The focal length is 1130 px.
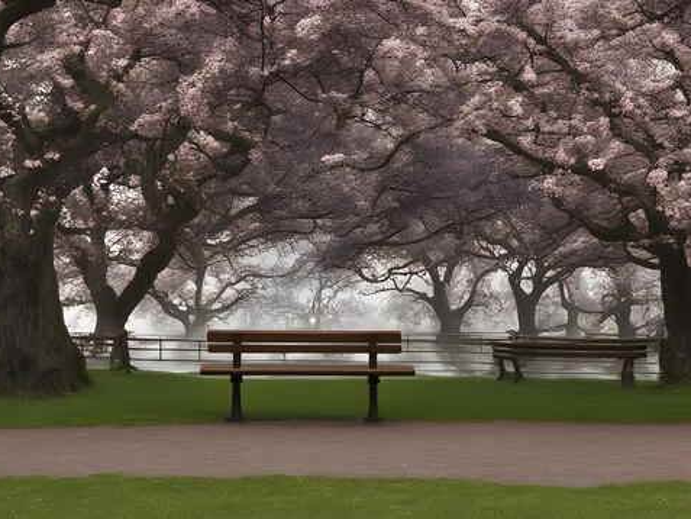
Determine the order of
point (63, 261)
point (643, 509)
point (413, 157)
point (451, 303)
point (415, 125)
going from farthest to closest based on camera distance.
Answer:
1. point (451, 303)
2. point (63, 261)
3. point (413, 157)
4. point (415, 125)
5. point (643, 509)

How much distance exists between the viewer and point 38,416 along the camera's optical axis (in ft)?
58.4

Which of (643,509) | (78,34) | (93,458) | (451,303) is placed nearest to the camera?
(643,509)

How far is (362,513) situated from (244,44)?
1581cm

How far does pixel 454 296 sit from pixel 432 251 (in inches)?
773

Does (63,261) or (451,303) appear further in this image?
(451,303)

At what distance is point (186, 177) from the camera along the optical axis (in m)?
29.4

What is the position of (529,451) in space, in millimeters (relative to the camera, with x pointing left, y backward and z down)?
(-2204, -13517, 2299)

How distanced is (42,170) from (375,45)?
7406 millimetres

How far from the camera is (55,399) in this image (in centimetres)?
2134

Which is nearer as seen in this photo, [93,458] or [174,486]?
[174,486]

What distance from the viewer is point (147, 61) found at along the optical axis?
2395 centimetres

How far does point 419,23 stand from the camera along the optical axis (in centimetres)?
2386

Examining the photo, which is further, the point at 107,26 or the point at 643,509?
the point at 107,26

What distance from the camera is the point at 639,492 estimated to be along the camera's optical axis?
10.4 m

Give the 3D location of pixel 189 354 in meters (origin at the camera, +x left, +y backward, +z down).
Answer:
(9.65, -69.56, 5.85)

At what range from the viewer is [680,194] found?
2163cm

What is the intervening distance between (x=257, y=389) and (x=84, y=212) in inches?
532

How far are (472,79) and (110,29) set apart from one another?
7938 millimetres

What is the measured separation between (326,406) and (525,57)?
9469mm

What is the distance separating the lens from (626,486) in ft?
35.2

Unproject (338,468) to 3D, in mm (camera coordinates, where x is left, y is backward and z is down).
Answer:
(77, -11977, 2222)

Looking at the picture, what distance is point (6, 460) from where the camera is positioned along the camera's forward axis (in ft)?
41.7
